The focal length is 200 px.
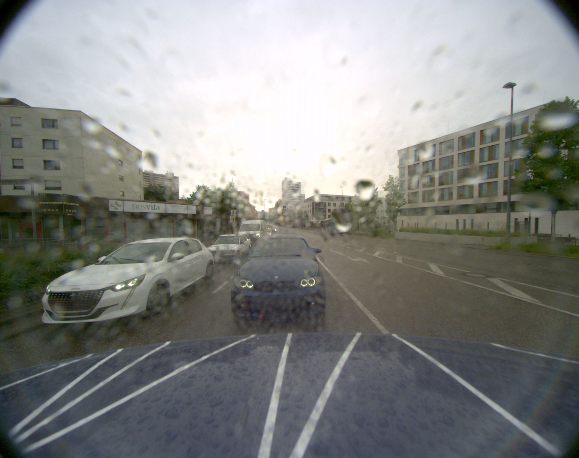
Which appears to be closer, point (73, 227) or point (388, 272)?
point (388, 272)

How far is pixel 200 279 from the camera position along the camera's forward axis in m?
5.89

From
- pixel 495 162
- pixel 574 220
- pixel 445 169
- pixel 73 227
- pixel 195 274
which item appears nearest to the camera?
pixel 195 274

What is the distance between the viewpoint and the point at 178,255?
517 centimetres

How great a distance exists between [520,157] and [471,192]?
35.7 metres

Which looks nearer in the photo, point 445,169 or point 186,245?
point 186,245

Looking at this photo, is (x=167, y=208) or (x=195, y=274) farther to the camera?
(x=167, y=208)

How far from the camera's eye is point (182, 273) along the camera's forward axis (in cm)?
485

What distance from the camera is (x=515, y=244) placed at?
43.1ft

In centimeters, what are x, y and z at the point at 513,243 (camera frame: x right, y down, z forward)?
(1439, 79, 1312)

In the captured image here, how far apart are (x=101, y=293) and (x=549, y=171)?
18226 millimetres

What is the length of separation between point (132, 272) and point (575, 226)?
2097 inches

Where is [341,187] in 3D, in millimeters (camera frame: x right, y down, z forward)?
(10983, -9501, 43854)

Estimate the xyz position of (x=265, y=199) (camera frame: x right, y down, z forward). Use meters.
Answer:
(-8.03, -10.17, 64.98)

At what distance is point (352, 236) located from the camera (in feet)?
98.4

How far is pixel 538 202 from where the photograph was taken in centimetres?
1127

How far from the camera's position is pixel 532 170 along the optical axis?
37.4 feet

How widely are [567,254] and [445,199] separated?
1540 inches

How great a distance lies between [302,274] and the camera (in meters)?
3.74

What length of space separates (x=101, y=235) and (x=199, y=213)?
7.55 meters

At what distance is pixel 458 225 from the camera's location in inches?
1647

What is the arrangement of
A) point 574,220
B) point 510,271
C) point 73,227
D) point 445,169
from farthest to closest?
point 445,169
point 574,220
point 73,227
point 510,271

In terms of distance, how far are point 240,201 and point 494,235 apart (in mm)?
42817
